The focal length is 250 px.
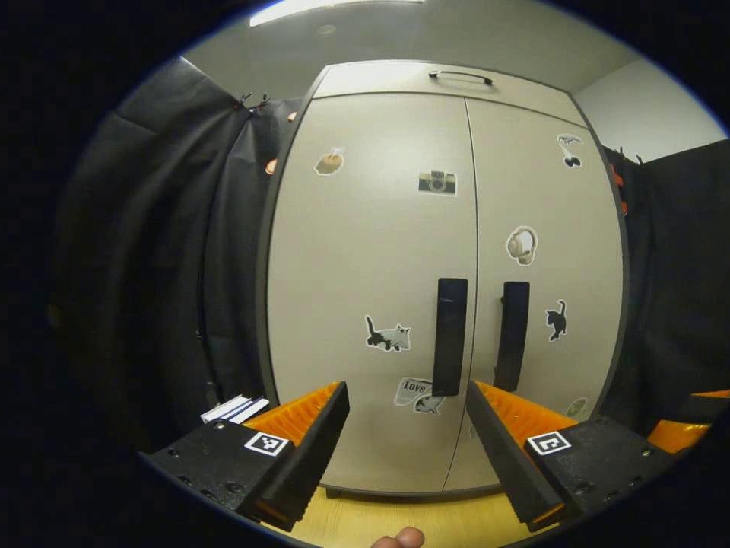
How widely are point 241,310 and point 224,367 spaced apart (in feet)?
0.735

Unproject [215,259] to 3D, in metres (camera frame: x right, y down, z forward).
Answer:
(-0.463, -0.049, 0.644)

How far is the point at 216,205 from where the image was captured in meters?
0.639

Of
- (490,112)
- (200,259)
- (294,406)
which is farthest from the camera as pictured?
(200,259)

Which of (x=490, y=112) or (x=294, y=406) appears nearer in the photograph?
(x=294, y=406)

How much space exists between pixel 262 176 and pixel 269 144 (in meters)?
0.152

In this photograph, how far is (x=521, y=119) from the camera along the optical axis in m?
0.234

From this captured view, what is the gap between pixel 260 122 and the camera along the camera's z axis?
0.703 metres

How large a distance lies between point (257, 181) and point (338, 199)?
605 mm

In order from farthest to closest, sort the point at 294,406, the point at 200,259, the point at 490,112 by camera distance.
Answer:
the point at 200,259 → the point at 490,112 → the point at 294,406

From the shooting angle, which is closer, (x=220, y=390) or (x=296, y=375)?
(x=296, y=375)

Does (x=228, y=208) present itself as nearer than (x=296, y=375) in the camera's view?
No

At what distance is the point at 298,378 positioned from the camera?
24.9 cm

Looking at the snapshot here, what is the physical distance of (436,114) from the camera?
0.248 meters

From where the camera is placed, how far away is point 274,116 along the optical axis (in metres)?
0.699

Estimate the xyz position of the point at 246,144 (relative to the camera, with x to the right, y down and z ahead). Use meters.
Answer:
(-0.456, -0.522, 0.693)

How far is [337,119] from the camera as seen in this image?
262 millimetres

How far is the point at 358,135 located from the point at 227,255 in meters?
0.591

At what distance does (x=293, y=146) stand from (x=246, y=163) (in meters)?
0.591

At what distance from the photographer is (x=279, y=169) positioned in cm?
26.6

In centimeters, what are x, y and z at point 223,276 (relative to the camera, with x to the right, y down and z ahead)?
(-43.8, 0.7, 65.5)

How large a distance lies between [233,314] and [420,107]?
739 mm

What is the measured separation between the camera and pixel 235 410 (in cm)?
39.1
